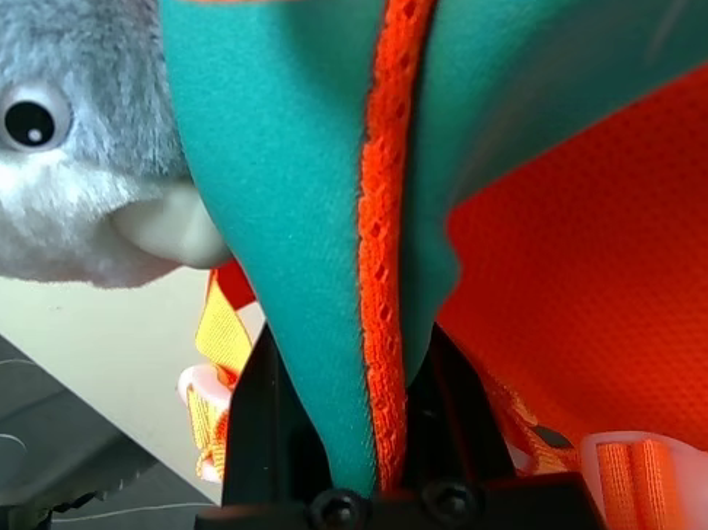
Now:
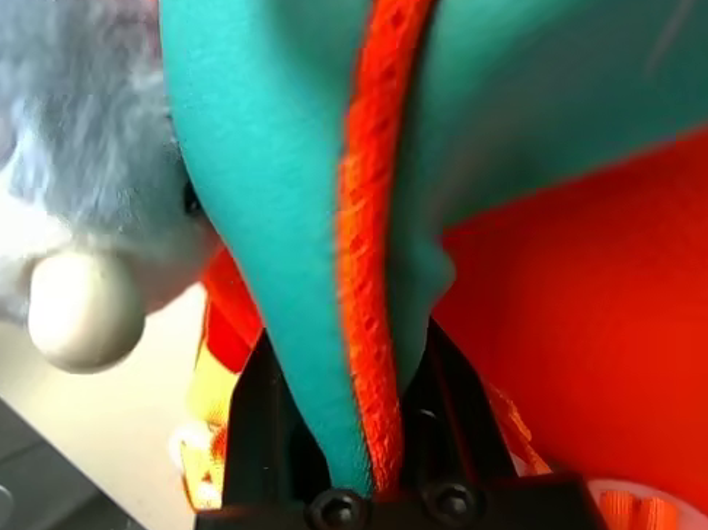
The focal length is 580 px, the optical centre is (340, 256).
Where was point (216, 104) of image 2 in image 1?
moved
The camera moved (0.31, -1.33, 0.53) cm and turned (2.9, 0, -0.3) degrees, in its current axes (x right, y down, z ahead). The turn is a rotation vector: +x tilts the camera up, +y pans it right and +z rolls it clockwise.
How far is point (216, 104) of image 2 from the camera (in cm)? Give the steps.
In image 1: it moved, so can't triangulate
Depth ≈ 6.4 cm
